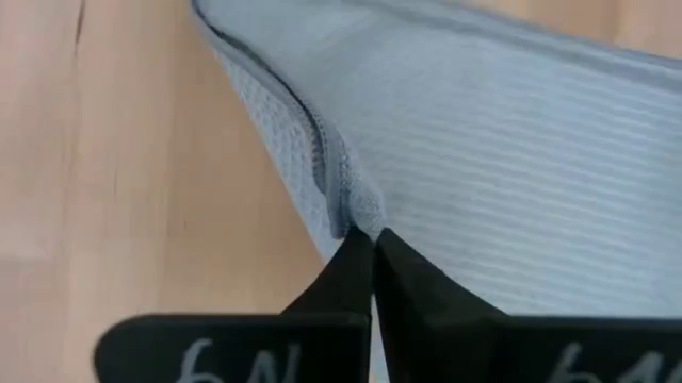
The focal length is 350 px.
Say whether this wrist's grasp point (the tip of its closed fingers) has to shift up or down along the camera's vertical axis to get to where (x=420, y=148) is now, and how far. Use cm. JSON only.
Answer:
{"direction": "up", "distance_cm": 4.1}

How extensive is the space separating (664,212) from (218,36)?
0.248 m

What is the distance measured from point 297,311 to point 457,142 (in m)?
0.145

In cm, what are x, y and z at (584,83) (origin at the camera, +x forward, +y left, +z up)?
(18.1, -12.9, 5.7)

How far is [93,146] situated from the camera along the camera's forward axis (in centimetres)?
16.9

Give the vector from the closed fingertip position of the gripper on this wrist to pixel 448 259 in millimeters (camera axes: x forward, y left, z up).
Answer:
(68, -45, -16)

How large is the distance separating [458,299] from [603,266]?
168 mm

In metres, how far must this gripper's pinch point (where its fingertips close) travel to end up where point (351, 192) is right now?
0.022

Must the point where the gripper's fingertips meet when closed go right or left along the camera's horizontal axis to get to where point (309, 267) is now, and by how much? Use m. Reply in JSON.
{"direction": "left", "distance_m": 0.026}

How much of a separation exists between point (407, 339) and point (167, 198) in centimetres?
14.1

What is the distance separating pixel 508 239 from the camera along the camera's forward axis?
17.9 cm

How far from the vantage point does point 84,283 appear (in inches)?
6.61

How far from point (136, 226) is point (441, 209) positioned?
0.499 ft

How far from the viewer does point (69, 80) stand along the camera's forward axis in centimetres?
16.8

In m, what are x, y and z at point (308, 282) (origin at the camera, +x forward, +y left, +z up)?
(0.173, 0.016, -0.045)

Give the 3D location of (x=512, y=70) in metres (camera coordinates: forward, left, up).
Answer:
(0.180, -0.090, 0.063)

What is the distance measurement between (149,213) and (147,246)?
0.016 metres

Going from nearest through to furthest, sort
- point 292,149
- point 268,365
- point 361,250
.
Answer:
point 268,365 → point 361,250 → point 292,149

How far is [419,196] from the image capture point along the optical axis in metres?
0.176

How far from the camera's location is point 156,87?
17.0 centimetres

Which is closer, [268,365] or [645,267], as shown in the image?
[268,365]

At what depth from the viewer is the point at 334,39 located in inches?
6.86

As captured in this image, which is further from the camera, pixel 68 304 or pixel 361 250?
pixel 68 304

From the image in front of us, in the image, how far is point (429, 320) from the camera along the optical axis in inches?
2.38

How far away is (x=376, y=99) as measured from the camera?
176 mm

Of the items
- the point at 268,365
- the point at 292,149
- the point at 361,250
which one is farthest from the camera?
the point at 292,149
